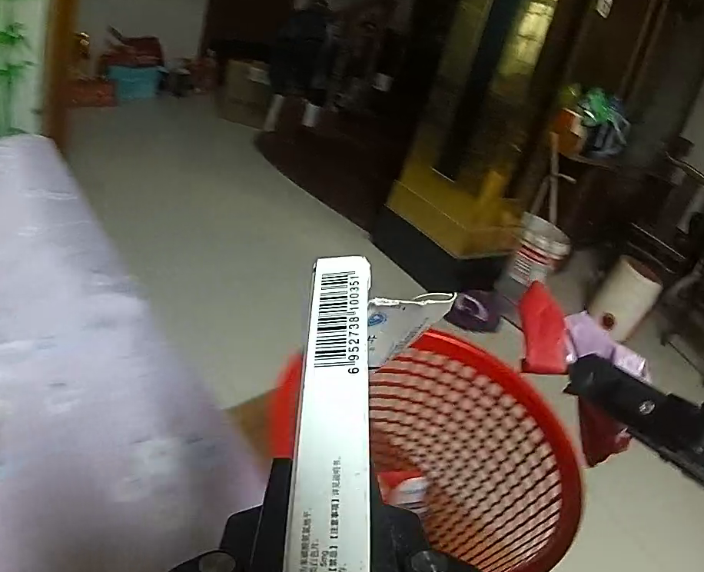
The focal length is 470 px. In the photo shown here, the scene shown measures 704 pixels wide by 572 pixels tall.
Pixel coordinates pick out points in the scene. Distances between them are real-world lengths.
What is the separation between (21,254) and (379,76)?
3107 mm

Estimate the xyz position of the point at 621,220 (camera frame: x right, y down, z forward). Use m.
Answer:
(2.099, -0.571, 3.255)

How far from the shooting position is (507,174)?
1853mm

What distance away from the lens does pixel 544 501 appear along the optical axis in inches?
11.16

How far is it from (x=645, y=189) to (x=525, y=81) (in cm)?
244.2

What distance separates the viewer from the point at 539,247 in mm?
2101

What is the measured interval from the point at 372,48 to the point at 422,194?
1552mm

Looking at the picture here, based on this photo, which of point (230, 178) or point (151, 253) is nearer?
point (151, 253)

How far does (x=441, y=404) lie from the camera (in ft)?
1.215

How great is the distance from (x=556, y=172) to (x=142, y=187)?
1.967 meters

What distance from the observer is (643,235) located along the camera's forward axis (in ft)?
8.070

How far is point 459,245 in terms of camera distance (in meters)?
1.932

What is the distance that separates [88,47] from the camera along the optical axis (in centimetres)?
328.4

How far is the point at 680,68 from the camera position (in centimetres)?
314.0

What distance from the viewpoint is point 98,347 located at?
27.9 cm

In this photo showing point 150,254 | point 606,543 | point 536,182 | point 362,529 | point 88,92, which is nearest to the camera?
point 362,529

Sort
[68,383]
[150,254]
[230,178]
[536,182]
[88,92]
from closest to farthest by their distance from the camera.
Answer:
[68,383], [150,254], [536,182], [230,178], [88,92]

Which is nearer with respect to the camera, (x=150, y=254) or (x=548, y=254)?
(x=150, y=254)

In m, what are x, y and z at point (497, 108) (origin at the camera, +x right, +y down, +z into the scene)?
(0.562, -0.698, 1.684)

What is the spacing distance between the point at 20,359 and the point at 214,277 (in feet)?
4.995

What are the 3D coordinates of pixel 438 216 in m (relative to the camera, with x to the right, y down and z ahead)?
(0.367, -0.299, 1.981)

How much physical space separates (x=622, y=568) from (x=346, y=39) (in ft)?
10.296

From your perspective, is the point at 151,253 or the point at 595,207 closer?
the point at 151,253
